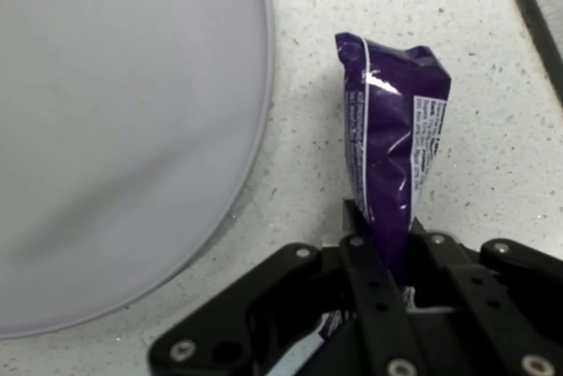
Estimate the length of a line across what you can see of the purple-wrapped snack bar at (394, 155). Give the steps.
Real size ≈ 3.2 cm
Edge pixels: (347, 160), (436, 152)
Size in pixels = √((436 - 347)² + (160 - 152)²) = 89 px
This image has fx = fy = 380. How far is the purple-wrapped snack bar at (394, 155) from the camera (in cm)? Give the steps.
Distance from the camera = focal length × real size / size in pixels = 380 × 3.2 / 89 = 13.7 cm
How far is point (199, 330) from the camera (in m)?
0.086
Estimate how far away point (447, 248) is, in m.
0.121
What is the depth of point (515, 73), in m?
0.183
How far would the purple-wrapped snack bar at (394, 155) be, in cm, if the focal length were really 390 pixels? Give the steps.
Distance from the camera = focal length × real size / size in pixels = 390 × 3.2 / 89 = 14.0 cm
